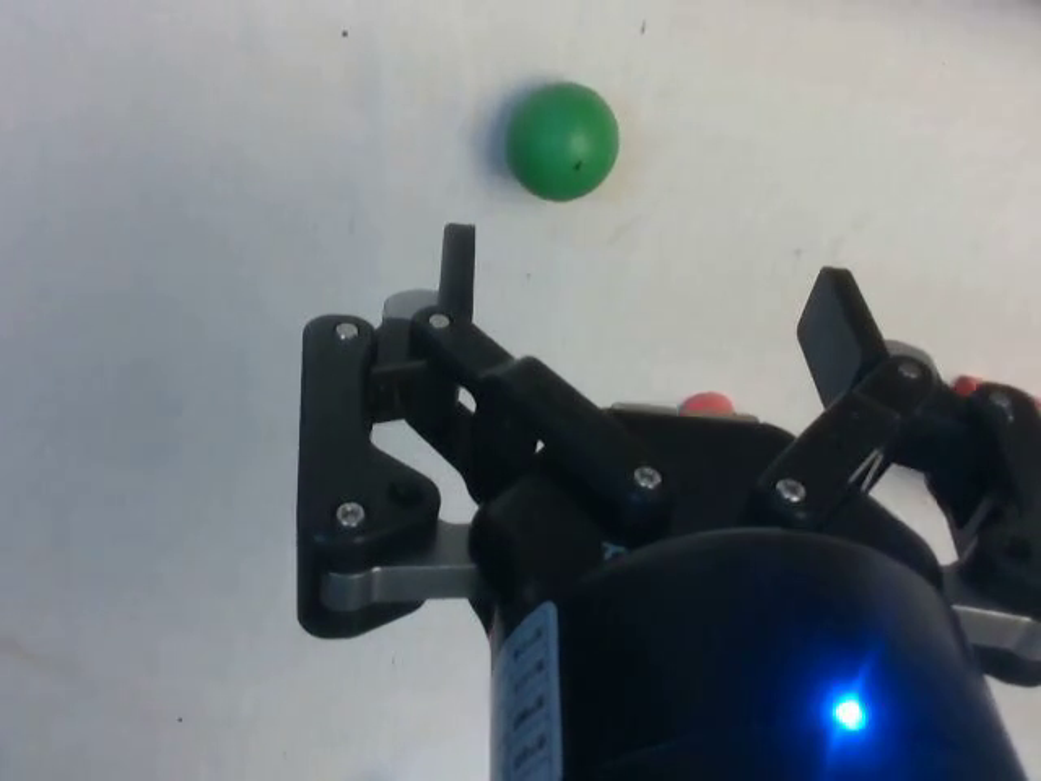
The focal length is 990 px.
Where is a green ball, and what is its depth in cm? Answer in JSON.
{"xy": [561, 134], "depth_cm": 36.8}
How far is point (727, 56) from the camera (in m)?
0.396
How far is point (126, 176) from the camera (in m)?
0.406
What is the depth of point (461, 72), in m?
0.392
